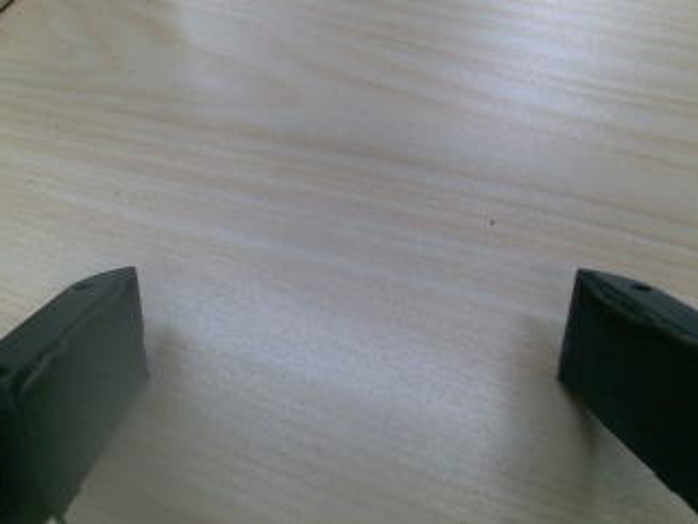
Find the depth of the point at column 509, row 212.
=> About 0.154 m
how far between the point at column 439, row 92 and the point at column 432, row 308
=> About 0.087 m
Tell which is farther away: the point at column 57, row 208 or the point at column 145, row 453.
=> The point at column 57, row 208
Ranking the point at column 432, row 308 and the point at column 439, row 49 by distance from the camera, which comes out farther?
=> The point at column 439, row 49
